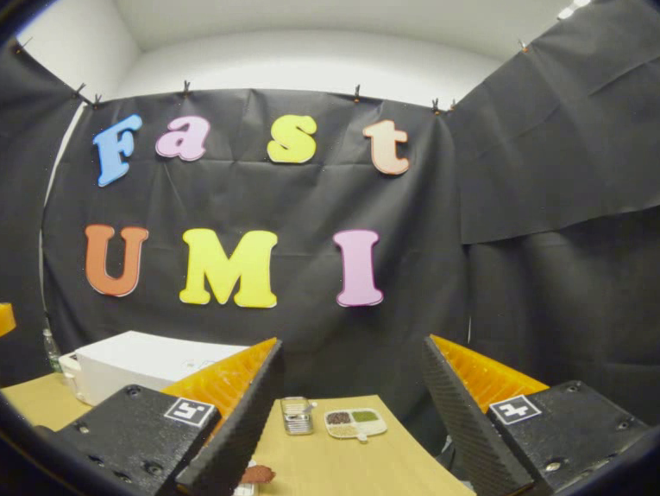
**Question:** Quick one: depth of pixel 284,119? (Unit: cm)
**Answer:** 102.7 centimetres from the camera.

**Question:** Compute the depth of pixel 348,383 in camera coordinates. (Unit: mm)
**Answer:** That's 896 millimetres.

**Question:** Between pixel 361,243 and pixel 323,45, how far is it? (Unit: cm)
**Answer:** 142.3 centimetres or so.

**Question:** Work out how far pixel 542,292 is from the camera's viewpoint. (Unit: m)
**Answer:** Around 0.596 metres.

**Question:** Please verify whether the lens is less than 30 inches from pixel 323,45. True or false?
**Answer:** False.

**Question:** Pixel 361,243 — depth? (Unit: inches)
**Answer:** About 37.9 inches from the camera.

